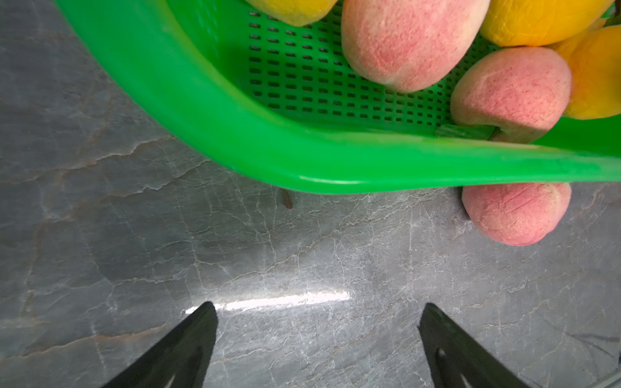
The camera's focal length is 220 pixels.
To centre the pink peach located at (516, 212) by extending the frame, which side should I extend, left or right?
=> right
Where, left or right, would the pink peach located at (516, 212) be in a top-bottom flipped copy of the picture?
=> right
